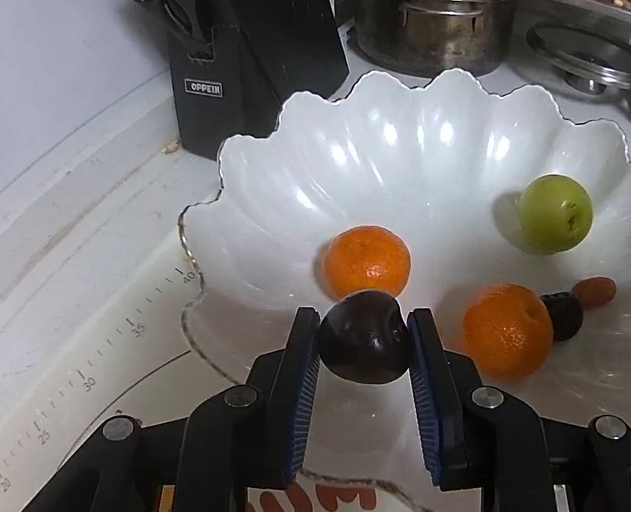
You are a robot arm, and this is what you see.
Let me know whether the spot at pixel (240, 351) is farther from the camera than 10 inches.
(A) Yes
(B) No
(B)
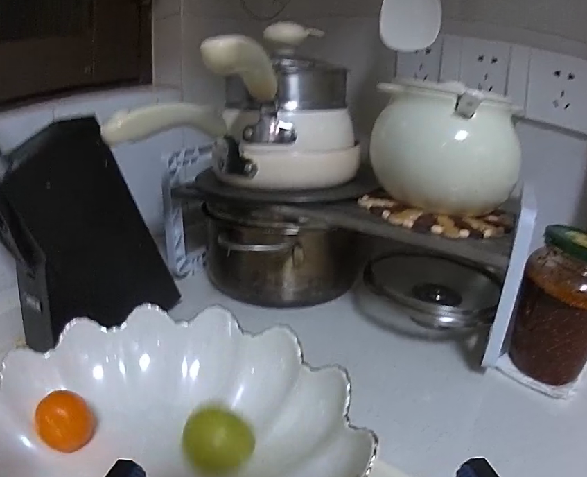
Let me know whether the spot at pixel (562, 252) is farther from the camera than 30 inches.
(A) Yes
(B) No
(B)
